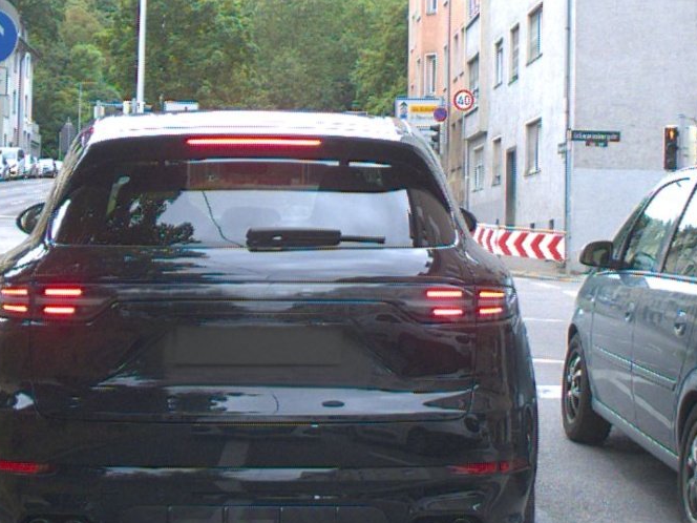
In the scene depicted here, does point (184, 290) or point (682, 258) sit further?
point (682, 258)

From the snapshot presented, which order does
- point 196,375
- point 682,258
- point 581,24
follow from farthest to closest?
point 581,24
point 682,258
point 196,375

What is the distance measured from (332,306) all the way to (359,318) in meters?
0.09

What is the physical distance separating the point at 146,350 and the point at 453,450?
996mm

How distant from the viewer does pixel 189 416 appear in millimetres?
5206

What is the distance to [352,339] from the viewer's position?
519cm

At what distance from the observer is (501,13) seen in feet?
153

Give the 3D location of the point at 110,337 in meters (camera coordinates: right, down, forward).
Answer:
(-0.73, 0.22, 5.19)

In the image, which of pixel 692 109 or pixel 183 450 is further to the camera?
pixel 692 109

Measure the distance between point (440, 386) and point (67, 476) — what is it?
117cm

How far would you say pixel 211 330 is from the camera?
517 centimetres

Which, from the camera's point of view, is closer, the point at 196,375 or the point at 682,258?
the point at 196,375

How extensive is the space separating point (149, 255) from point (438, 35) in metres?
57.7

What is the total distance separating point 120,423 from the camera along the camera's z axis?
5.25 m

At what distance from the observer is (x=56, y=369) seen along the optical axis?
518 cm

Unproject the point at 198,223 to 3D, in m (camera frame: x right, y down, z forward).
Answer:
(-0.46, -0.11, 5.15)

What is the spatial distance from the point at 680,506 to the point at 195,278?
3328 millimetres

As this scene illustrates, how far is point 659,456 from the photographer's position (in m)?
8.90

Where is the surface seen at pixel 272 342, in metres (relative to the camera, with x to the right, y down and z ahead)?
(-0.23, 0.23, 5.14)

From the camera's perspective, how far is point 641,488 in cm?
795

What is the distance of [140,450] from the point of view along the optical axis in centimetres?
514

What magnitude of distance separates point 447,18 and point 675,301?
51803mm

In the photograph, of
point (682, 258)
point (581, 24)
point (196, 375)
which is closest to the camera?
point (196, 375)
